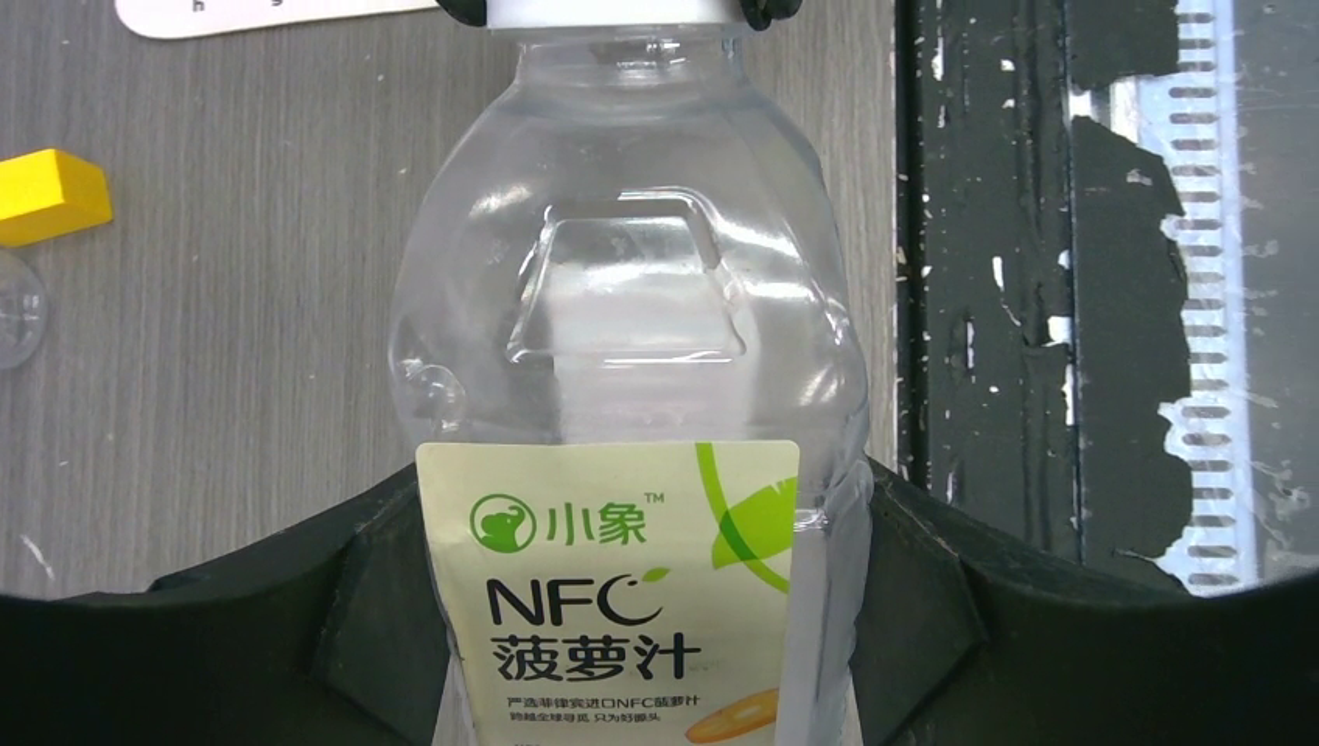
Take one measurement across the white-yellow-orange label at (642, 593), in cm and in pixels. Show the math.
Actual size ≈ 5.0 cm
Opposite edges: (440, 593), (786, 593)
Size in pixels = 786 - 440 = 346 px
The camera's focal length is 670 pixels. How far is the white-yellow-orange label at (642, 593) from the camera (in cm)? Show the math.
Distance from the camera = focal length · actual size / size in pixels = 670 · 5.0 / 346 = 9.7 cm
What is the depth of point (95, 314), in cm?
30.0
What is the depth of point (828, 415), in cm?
8.9
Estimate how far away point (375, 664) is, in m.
0.09
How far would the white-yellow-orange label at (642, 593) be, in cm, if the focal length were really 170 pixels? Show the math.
Distance from the camera = focal length · actual size / size in pixels = 170 · 5.0 / 346 = 2.5 cm
